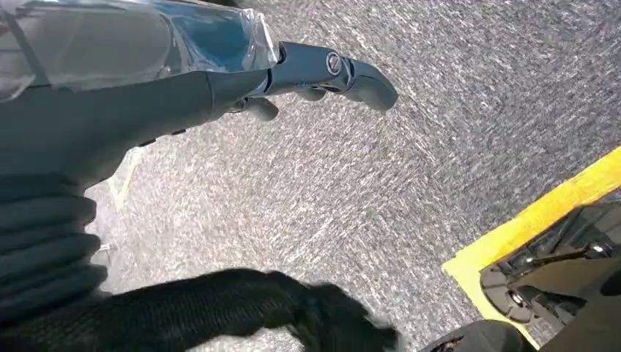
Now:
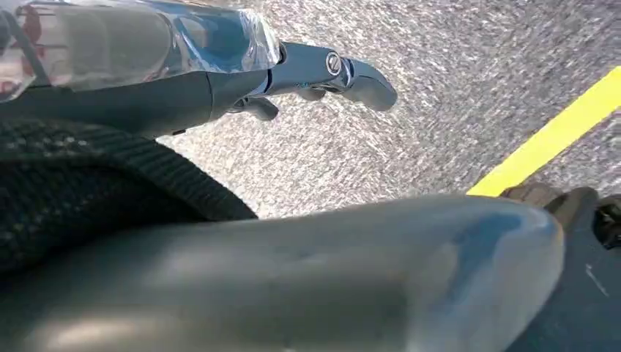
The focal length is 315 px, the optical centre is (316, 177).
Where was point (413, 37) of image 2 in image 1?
[475, 31]
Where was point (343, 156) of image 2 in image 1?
[389, 157]
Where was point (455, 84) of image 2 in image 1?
[521, 85]
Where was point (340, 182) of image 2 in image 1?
[384, 185]
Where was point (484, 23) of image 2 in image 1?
[564, 14]
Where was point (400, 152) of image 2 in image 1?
[452, 157]
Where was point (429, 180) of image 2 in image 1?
[483, 190]
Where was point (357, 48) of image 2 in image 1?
[411, 42]
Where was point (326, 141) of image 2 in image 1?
[371, 141]
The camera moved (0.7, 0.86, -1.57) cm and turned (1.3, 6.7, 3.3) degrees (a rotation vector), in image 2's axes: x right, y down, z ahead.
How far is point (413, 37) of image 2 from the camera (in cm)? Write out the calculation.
Match in image 1: (475, 31)
Lens distortion: small
With the camera's turn undone = (475, 31) rotated by (-1.3, -6.7, -3.3) degrees = (422, 39)
Disparity in x = 422 - 413 = 9 px, too small to triangulate
Estimated depth ≈ 39.0 cm
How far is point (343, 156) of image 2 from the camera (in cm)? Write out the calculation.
Match in image 1: (389, 157)
Lens distortion: small
With the camera's turn undone = (389, 157) rotated by (-1.3, -6.7, -3.3) degrees = (350, 161)
Disparity in x = 350 - 343 = 7 px, too small to triangulate
Estimated depth ≈ 42.9 cm
